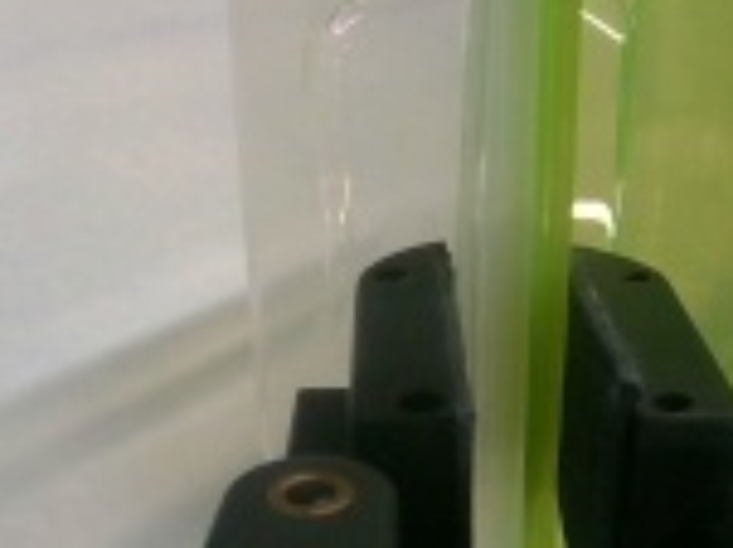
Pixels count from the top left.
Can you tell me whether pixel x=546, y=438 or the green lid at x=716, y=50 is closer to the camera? Pixel x=546, y=438
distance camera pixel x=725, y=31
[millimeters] ~187 mm
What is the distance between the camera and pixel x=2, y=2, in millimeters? ~218 mm
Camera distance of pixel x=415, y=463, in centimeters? ~8.0 cm
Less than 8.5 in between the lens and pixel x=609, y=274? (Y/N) Y
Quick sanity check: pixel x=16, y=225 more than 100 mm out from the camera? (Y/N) Y
